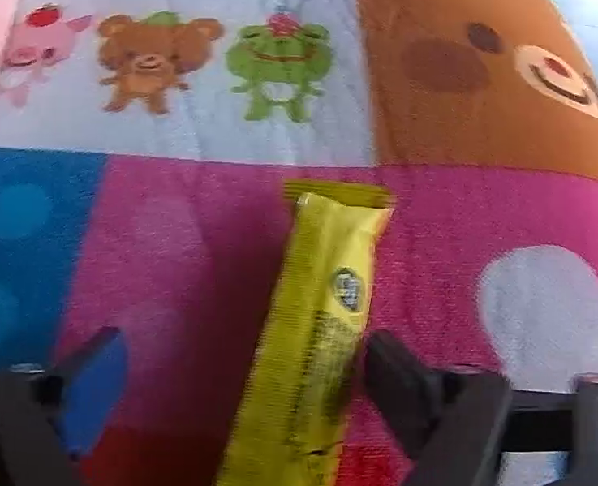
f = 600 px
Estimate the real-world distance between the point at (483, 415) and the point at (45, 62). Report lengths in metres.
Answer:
About 0.23 m, straight-line.
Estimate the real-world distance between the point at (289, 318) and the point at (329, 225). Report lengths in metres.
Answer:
About 0.03 m, straight-line.
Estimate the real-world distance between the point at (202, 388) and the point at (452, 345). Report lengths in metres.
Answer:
About 0.07 m, straight-line.
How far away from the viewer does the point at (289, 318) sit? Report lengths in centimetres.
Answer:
Maybe 16 cm.
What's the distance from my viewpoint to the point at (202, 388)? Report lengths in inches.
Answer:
Its depth is about 6 in.
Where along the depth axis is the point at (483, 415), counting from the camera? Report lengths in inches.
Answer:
3 in.
